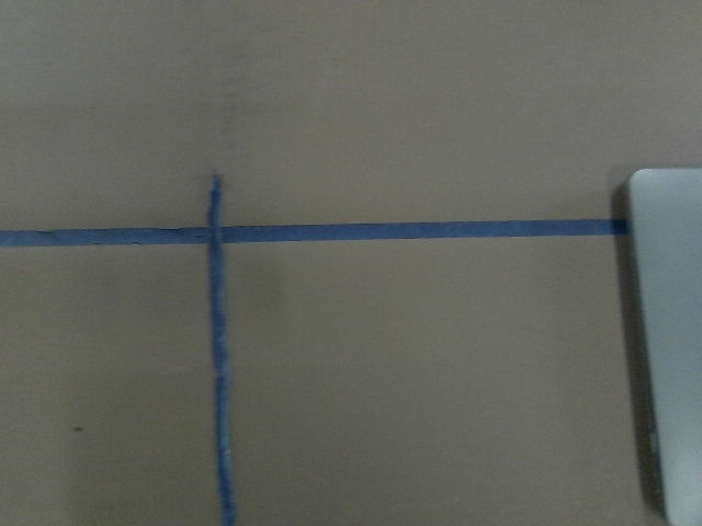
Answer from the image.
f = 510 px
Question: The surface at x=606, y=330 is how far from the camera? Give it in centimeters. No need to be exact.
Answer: Estimated at 32cm.

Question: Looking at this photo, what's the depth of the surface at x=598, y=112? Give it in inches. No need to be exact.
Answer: 13in from the camera.

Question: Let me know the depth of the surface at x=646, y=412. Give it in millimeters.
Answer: I'd say 316mm.

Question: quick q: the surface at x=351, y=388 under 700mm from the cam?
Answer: Yes.

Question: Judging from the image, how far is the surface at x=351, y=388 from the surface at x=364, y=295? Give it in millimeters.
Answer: The distance is about 59mm.

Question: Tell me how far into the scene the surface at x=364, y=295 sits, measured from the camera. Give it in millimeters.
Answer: It's 322mm away.

